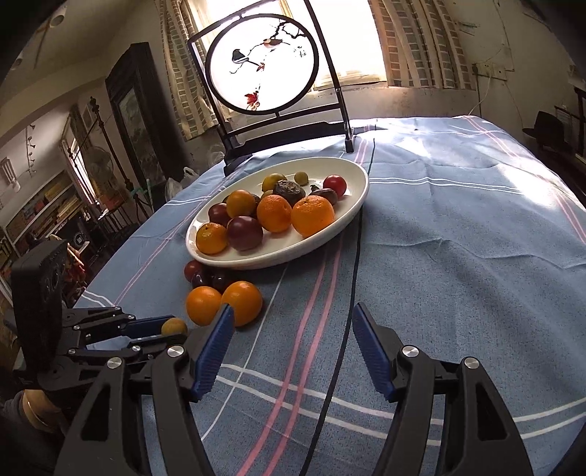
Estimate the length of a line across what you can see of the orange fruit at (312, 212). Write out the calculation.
True size ≈ 4.5 cm
Edges: (292, 224), (330, 204)
Size in pixels = sqrt((330 - 292)^2 + (224 - 204)^2) = 43 px
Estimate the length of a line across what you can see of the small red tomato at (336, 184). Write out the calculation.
True size ≈ 3.1 cm
Edges: (326, 177), (345, 191)
Size in pixels = sqrt((345 - 326)^2 + (191 - 177)^2) = 24 px
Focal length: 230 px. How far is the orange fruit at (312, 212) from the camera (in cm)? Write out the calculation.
Distance = focal length * true size / size in pixels = 230 * 4.5 / 43 = 24.1 cm
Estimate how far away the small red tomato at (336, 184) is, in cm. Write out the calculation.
Distance = focal length * true size / size in pixels = 230 * 3.1 / 24 = 29.7 cm
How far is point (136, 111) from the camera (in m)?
1.18
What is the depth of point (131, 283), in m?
0.31
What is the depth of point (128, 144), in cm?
142.7
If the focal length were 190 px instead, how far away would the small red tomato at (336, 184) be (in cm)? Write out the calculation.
Distance = focal length * true size / size in pixels = 190 * 3.1 / 24 = 24.5 cm
